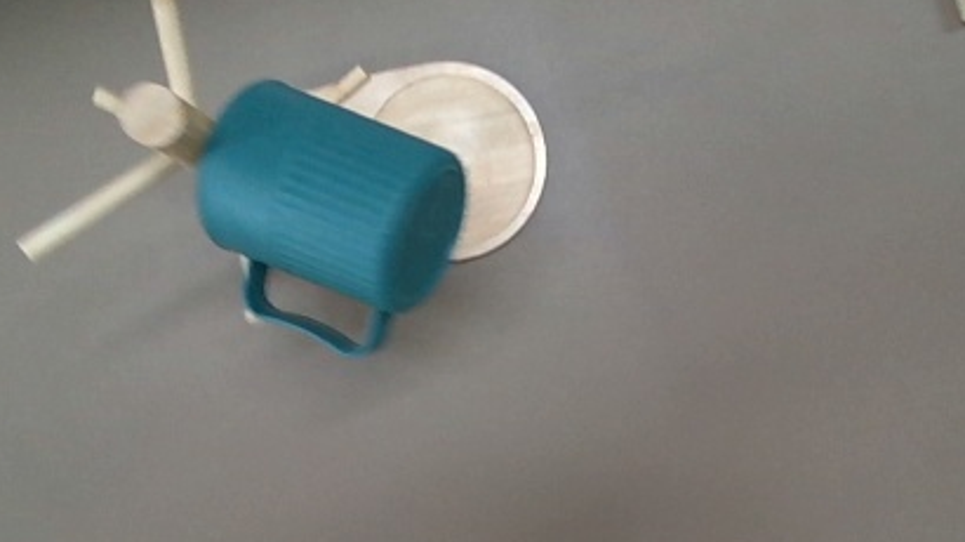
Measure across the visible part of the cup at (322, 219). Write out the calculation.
Physical size ≈ 11.6 cm
Edge pixels: (199, 166), (443, 272)
Apparent size = sqrt((443 - 199)^2 + (272 - 166)^2) = 266 px
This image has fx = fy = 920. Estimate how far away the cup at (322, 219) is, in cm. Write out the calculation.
Distance from the camera = focal length * physical size / apparent size = 920 * 11.6 / 266 = 40.1 cm
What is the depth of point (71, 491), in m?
0.658
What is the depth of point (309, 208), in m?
0.382
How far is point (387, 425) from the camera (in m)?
0.664
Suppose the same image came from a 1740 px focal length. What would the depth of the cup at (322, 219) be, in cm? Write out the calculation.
Distance from the camera = focal length * physical size / apparent size = 1740 * 11.6 / 266 = 75.9 cm
